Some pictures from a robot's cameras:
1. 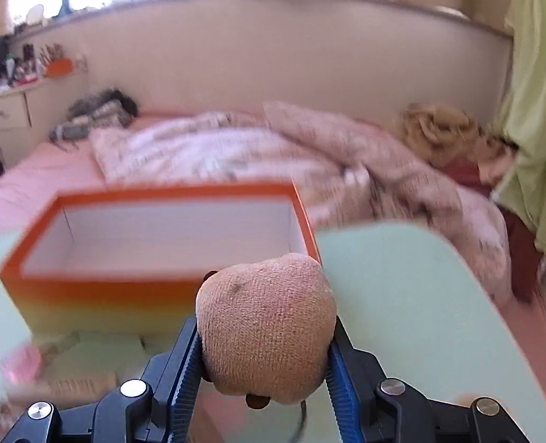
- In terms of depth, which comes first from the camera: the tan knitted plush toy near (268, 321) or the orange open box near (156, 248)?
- the tan knitted plush toy
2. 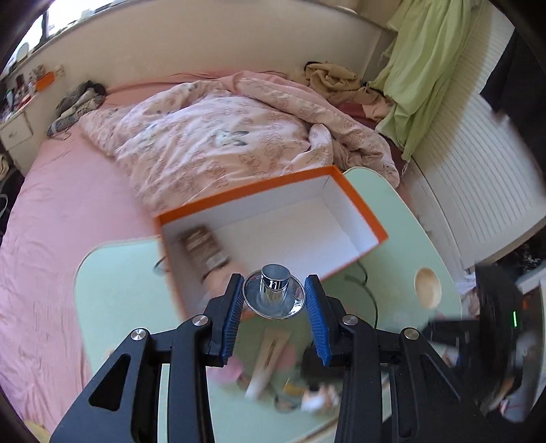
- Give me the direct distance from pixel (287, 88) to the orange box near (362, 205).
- 34 centimetres
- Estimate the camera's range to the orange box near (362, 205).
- 25 centimetres
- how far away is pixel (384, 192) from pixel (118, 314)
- 48 centimetres
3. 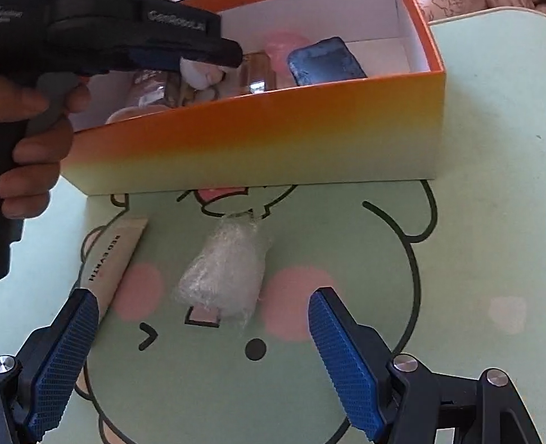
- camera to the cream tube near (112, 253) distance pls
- 19 centimetres
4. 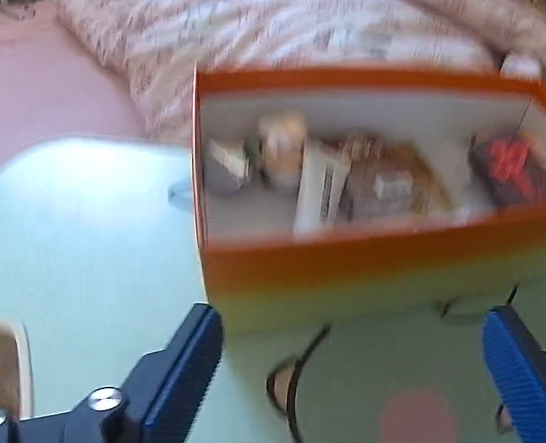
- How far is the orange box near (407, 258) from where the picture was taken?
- 16 centimetres
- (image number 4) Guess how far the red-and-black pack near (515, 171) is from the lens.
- 22 centimetres
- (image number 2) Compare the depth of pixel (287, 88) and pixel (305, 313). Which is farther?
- pixel (287, 88)
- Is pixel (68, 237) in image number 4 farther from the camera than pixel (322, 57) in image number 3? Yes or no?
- yes
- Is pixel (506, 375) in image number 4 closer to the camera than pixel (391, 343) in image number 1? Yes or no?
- yes
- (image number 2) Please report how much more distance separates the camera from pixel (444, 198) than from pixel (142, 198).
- 18 centimetres
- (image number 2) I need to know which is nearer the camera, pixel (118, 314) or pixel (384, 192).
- pixel (118, 314)
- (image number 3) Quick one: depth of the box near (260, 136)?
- 15 centimetres
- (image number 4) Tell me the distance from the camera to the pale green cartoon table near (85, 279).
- 21 centimetres
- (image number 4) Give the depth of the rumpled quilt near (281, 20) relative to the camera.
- 44 centimetres
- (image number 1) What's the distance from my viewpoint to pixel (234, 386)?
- 9 centimetres
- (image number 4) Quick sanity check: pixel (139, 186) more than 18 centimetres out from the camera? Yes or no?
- yes
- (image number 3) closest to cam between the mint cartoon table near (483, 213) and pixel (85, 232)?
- the mint cartoon table near (483, 213)
